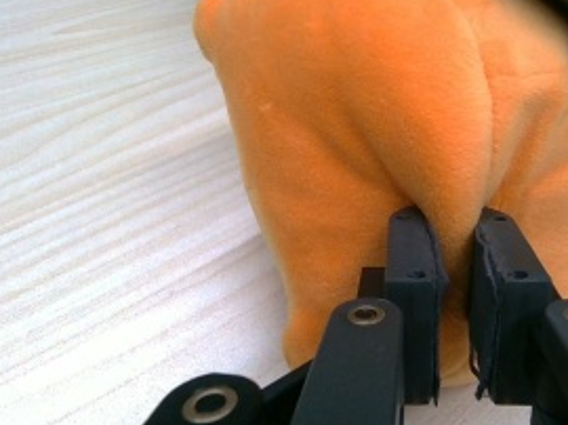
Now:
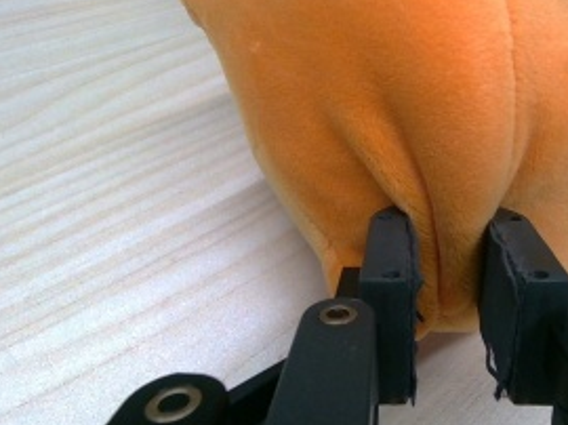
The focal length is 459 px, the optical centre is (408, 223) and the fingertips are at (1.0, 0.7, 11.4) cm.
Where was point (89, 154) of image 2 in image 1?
[89, 190]
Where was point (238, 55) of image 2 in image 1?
[246, 108]
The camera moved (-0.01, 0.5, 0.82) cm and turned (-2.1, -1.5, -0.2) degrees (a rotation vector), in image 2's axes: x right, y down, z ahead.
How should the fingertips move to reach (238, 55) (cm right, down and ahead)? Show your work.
Same point in image 1: (246, 108)
Lens distortion: small
Corrected for the turn = (246, 108) rotated by (2.1, 1.5, 0.2) degrees = (258, 91)
Shift in y = 91 - 55 = 36 px
Pixels from centre = 91 - 223 = -132 px
Depth = (focal length * move down - pixels from centre * move ahead) / shift = (459 * 0.5 - (-132) * 0.82) / 36 = (229.5 - (-108.24)) / 36 = 337.74 / 36 = 9.4 cm
Right of the camera = (x - centre x) * depth / focal length = (238 - 408) * 9.4 / 459 = -3.5 cm
Down from the camera = (y - centre y) * depth / focal length = (55 - 223) * 9.4 / 459 = -3.4 cm
From the fingertips = (right, down, depth) - fingertips = (-3.5, -3.4, 9.4) - (1.0, 0.7, 11.4) = (-4.5, -4.1, -2.0) cm
Would the fingertips close on that exact spot? no
